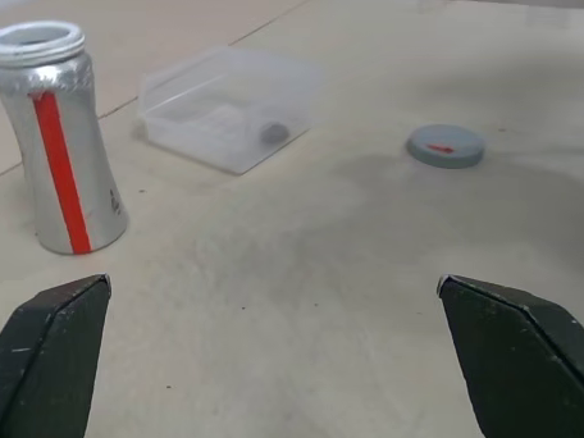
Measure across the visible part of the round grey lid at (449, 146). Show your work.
True size: about 4.5 cm
Endpoints: (409, 141), (483, 151)
Apparent size = sqrt((483 - 409)^2 + (151 - 141)^2) = 75 px
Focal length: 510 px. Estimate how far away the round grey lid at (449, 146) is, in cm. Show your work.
Distance = focal length * true size / apparent size = 510 * 4.5 / 75 = 30.6 cm
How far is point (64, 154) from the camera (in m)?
0.238
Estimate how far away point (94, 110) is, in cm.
24.3
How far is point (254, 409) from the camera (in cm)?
19.1
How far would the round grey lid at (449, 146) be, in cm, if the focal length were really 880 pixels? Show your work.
Distance = focal length * true size / apparent size = 880 * 4.5 / 75 = 52.8 cm
